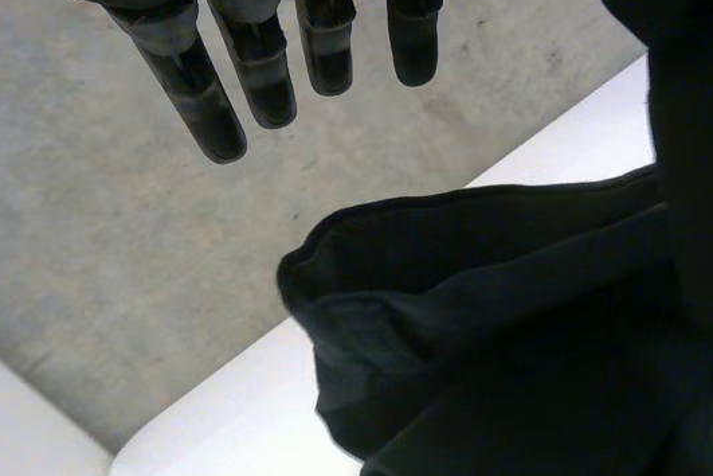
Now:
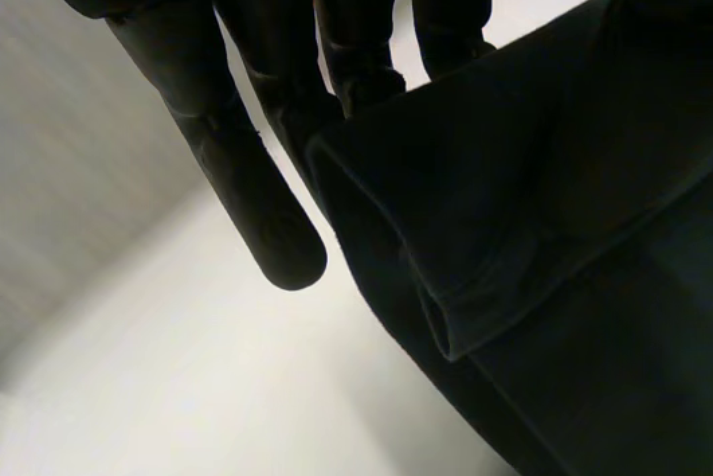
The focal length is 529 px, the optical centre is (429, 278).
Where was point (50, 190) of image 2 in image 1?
[188, 275]
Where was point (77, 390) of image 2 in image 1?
[179, 460]
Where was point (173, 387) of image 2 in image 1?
[271, 466]
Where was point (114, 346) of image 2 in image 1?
[218, 421]
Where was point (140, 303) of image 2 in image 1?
[246, 383]
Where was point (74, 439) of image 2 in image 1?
out of view
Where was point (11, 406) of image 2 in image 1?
[117, 470]
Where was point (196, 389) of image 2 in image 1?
[293, 469]
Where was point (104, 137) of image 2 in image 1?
[239, 233]
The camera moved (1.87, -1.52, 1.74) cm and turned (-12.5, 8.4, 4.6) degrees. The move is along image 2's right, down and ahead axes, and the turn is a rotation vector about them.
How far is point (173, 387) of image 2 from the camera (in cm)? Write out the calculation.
Same point in image 1: (271, 466)
Lens distortion: small
With the camera's turn undone = (271, 466) rotated by (12.5, -8.4, -4.6) degrees = (205, 365)
Parallax in x = 205 − 173 = 32 px
Pixels from centre = 205 − 429 = -224 px
Depth = (focal length × move right − pixels from centre × move ahead) ÷ parallax = (529 × 1.87 − (-224) × 1.74) ÷ 32 = (989.23 − (-389.76)) ÷ 32 = 1378.99 ÷ 32 = 43.1 cm
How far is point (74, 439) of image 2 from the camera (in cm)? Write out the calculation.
Same point in image 1: out of view, so can't triangulate
Estimated depth ≈ 45.1 cm
